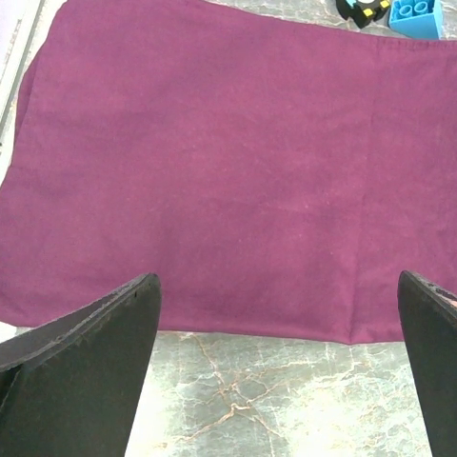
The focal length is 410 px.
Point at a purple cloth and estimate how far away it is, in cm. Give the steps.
Pixel: (271, 159)
Edge pixels: (317, 339), (333, 30)
Span in the image = √((333 − 317)² + (339 − 30)²) = 309 px
Real span ≈ 29.7 cm
Depth = focal length × real span / span in the image = 410 × 29.7 / 309 = 39.4 cm
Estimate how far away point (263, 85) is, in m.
0.383
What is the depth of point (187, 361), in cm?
31.8
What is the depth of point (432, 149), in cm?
39.1
